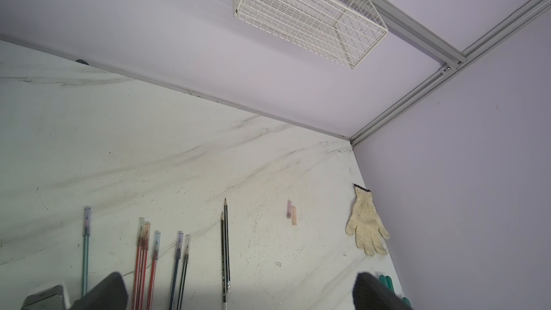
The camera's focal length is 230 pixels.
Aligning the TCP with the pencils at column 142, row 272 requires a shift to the left.
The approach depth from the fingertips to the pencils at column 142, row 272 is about 21.4cm.
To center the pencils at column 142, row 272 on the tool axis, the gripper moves 17.8cm left and 27.0cm down.
